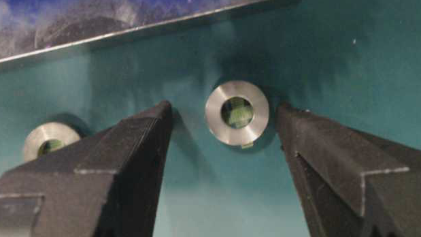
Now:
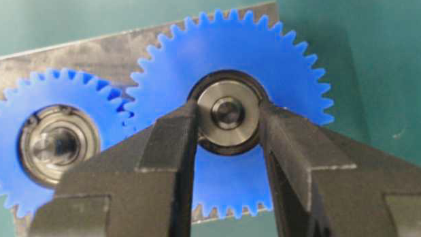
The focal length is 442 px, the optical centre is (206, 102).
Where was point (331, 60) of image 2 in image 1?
out of view
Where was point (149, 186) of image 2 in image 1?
on the gripper
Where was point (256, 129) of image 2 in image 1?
moved
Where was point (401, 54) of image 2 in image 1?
out of view
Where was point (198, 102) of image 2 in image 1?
moved
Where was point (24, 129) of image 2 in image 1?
out of view
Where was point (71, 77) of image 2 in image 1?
out of view
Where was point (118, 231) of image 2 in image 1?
on the gripper
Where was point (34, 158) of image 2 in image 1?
out of view
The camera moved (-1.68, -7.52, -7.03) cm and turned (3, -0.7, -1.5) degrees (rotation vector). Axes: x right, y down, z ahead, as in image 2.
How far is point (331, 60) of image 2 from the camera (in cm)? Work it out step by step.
Same point in image 1: out of view, so can't triangulate
Depth ≈ 23.9 cm
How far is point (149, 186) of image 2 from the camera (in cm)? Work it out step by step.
Same point in image 1: it moves with the camera, so can't triangulate
Depth ≈ 8.5 cm
